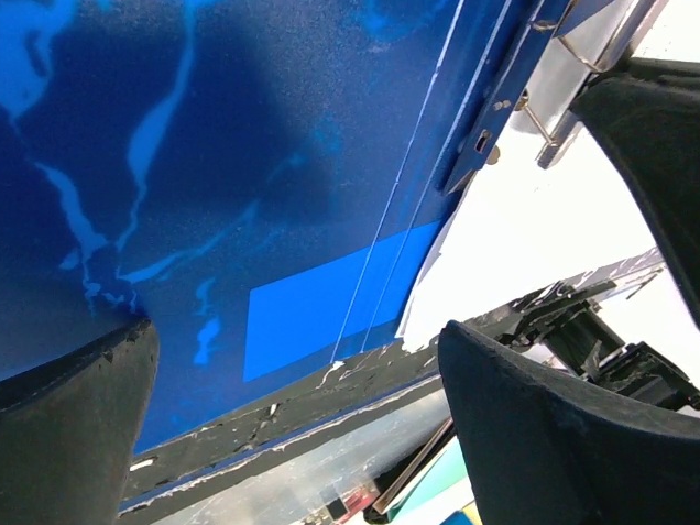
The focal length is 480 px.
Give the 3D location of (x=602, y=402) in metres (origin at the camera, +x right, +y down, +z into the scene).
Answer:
(0.044, 0.024, 0.086)

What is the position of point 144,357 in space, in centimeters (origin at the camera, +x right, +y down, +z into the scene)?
(-5.9, 2.7, 13.1)

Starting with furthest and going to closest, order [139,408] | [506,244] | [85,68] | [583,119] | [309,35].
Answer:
[506,244], [583,119], [139,408], [309,35], [85,68]

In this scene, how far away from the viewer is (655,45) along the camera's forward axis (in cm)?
19.1

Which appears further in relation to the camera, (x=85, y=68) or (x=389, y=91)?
(x=389, y=91)

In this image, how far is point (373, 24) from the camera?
110mm

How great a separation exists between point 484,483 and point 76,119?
4.69 inches

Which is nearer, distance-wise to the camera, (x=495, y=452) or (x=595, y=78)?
(x=495, y=452)

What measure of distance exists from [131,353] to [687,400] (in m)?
0.507

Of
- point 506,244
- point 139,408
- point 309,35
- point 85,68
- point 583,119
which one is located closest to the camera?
point 85,68

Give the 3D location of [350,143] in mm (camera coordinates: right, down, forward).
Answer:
(0, -34, 136)

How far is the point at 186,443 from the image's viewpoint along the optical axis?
24.2 centimetres

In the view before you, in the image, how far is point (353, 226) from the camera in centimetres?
16.8

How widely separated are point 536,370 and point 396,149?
0.079m

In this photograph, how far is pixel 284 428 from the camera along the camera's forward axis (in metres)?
0.310

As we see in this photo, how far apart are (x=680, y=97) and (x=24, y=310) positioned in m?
0.179

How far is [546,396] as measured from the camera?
0.089m

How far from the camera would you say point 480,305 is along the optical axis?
1.040 feet

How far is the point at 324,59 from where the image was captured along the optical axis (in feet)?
0.358

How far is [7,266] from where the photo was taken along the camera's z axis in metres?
0.099

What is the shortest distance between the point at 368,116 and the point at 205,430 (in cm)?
18.8

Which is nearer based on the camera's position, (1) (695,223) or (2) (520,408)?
(2) (520,408)
